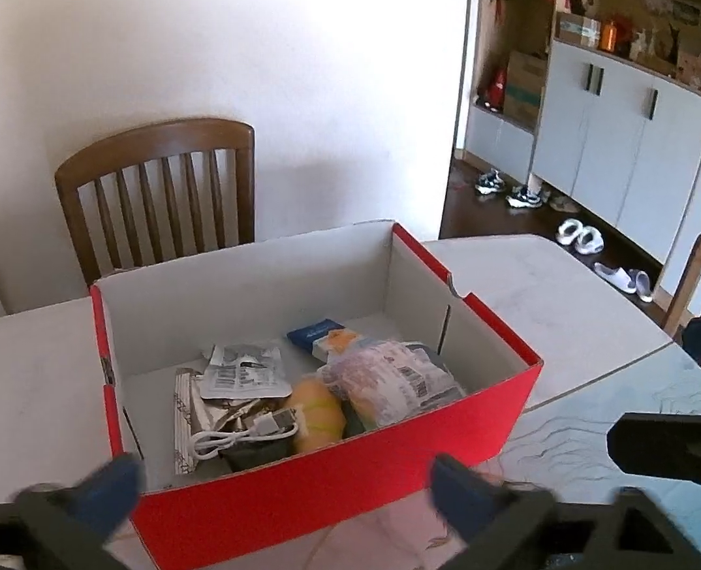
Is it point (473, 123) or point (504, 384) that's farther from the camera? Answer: point (473, 123)
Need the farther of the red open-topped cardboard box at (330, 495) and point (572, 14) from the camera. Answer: point (572, 14)
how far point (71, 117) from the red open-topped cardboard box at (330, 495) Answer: approximately 988mm
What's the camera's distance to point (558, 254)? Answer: approximately 664mm
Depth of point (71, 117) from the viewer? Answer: approximately 892mm
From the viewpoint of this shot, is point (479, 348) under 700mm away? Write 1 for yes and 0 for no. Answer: 1
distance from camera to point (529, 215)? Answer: approximately 2596mm
